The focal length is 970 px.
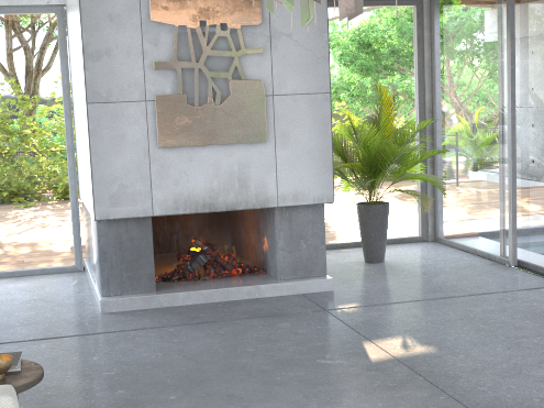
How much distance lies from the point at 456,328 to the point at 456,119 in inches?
147

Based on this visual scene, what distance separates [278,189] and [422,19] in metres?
3.44

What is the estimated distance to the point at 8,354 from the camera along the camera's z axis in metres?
5.01

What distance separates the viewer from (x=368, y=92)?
1065 cm

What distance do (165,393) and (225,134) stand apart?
2.87m

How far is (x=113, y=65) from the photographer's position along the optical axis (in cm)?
784

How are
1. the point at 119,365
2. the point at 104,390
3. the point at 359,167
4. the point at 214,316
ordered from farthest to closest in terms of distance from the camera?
1. the point at 359,167
2. the point at 214,316
3. the point at 119,365
4. the point at 104,390

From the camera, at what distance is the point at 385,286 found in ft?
28.1

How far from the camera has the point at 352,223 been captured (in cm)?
1076

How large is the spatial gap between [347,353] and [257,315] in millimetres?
1390

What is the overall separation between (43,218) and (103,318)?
96.1 inches

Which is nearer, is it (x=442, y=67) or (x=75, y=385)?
(x=75, y=385)

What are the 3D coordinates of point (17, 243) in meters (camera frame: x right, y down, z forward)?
(-2.58, 0.40, 9.89)

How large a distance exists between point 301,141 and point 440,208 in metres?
3.02

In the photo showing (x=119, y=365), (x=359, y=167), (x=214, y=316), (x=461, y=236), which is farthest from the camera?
(x=461, y=236)

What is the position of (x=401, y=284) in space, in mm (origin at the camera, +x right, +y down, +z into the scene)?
(1154, 714, 8636)

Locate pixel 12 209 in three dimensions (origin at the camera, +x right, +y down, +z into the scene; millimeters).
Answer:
(-2608, 57, 9848)

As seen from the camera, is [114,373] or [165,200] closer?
[114,373]

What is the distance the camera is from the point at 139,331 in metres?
7.33

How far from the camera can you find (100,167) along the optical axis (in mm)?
7891

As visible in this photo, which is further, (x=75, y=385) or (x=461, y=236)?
(x=461, y=236)

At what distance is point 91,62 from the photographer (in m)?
7.79

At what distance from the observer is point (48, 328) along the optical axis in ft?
24.8
